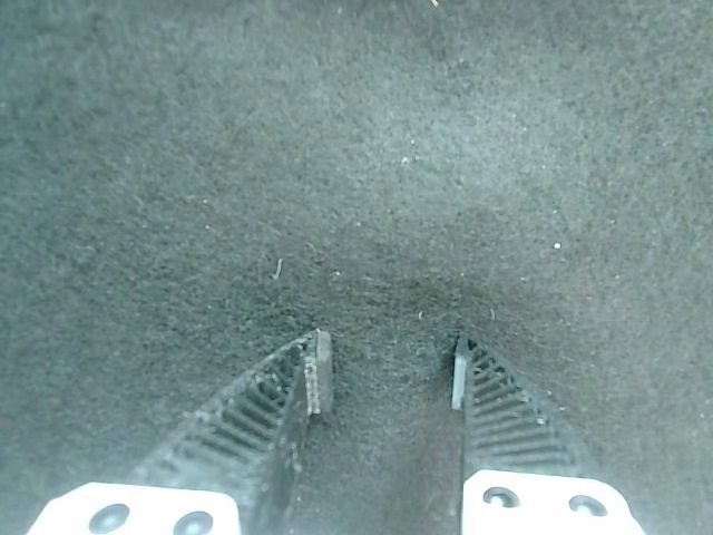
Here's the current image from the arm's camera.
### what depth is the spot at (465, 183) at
14.9 centimetres

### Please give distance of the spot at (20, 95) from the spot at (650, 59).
18.1 centimetres

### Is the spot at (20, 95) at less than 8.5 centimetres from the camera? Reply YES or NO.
NO

